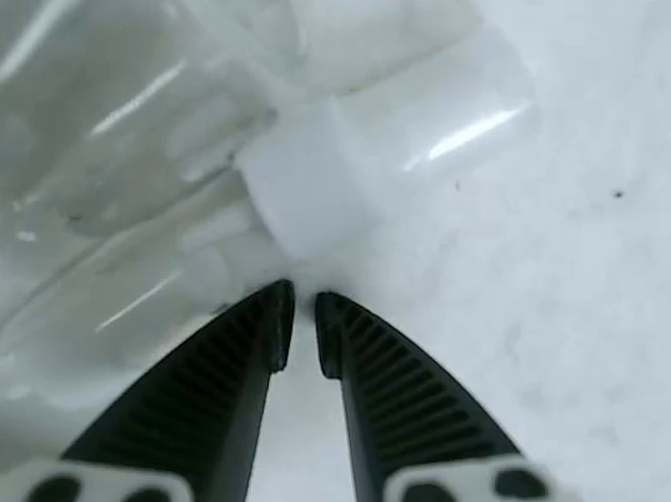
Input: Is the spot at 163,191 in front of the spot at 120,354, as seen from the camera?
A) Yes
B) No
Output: A) Yes
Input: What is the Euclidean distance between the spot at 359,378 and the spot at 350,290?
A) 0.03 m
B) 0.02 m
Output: A) 0.03 m
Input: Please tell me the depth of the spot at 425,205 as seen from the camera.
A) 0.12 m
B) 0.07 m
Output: A) 0.12 m
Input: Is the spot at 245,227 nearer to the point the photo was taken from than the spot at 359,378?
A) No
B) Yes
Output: A) No
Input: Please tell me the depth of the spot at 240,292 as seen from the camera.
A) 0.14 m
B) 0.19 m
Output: A) 0.14 m
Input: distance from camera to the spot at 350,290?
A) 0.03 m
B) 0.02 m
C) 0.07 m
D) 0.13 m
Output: D) 0.13 m
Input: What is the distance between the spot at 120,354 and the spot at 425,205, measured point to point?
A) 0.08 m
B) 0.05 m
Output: A) 0.08 m
